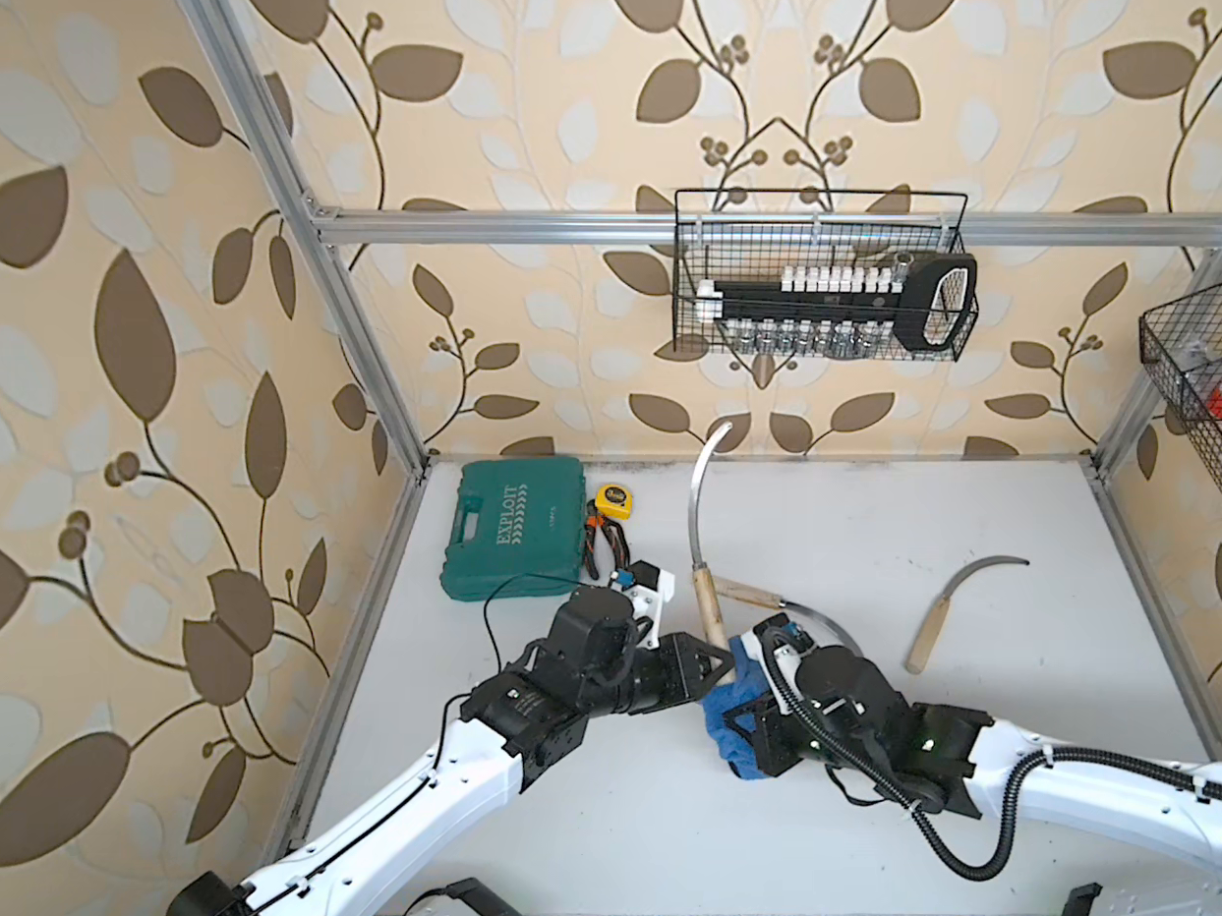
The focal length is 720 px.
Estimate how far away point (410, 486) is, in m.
1.26
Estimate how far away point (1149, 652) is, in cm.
100.8
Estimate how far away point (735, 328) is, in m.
0.88
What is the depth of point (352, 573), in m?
1.08
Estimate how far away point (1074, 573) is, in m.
1.09
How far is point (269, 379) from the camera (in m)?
0.89
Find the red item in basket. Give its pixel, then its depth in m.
(1219, 406), 0.825 m
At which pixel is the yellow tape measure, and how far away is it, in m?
(613, 499), 1.151 m
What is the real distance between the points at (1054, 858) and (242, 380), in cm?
108.6
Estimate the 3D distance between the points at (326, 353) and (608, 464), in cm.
44.6
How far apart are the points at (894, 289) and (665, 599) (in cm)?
44.7
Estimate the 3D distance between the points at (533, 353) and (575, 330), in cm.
7.9
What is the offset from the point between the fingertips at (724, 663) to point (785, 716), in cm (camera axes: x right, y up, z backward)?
5.9, -3.8, 7.4
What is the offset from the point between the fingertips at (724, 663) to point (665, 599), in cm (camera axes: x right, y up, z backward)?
-6.0, 7.3, 3.8
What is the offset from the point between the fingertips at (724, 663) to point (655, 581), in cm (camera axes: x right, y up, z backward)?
-7.1, 9.1, 3.7
